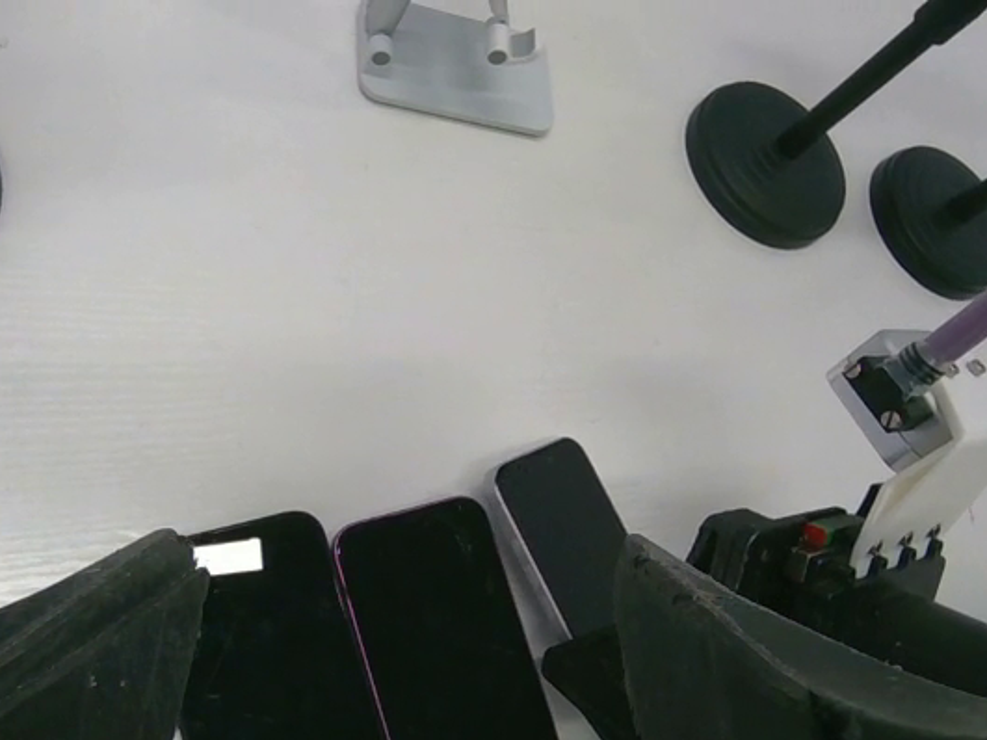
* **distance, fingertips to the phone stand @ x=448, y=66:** 356 mm
